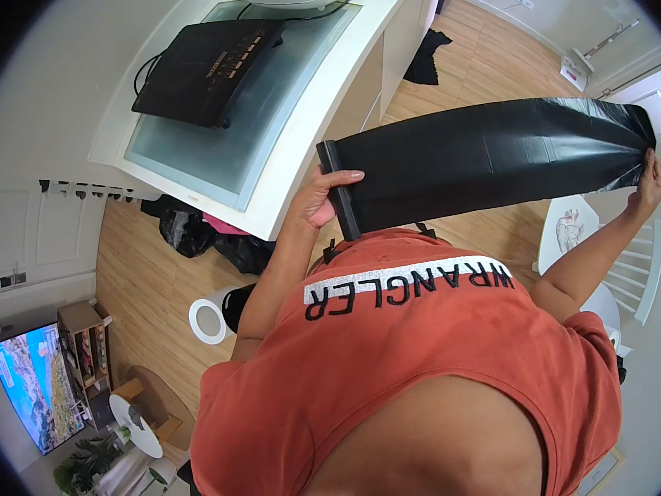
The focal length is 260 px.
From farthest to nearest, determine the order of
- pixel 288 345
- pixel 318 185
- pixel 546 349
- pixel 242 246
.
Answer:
pixel 242 246 → pixel 318 185 → pixel 288 345 → pixel 546 349

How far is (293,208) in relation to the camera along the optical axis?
13.64 inches

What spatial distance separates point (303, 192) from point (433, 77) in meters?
1.362

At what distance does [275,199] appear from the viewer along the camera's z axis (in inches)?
17.17

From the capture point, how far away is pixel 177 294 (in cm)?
145.8

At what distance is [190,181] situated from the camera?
0.457 metres

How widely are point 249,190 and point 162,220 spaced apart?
112.0cm

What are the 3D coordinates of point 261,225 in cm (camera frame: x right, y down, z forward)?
(-12.4, -4.0, 44.4)

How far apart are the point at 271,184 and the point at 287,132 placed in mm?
101

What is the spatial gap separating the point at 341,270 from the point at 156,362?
2151mm

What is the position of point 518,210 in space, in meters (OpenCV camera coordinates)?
(0.998, -0.215, 1.077)

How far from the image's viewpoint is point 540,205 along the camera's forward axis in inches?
42.37

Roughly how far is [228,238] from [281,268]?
87.0 cm

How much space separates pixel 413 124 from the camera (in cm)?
41.2

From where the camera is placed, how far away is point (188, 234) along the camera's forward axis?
122.0cm

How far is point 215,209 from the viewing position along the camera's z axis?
17.93 inches

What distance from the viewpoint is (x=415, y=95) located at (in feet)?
3.866

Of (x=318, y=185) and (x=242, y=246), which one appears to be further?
(x=242, y=246)

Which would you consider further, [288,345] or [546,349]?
[288,345]

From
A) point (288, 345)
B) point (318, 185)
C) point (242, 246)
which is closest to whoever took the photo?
point (288, 345)

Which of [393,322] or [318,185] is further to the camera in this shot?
[318,185]

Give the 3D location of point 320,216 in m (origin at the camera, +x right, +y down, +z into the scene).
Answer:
(-0.014, -0.043, 0.349)

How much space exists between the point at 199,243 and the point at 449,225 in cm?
128.4
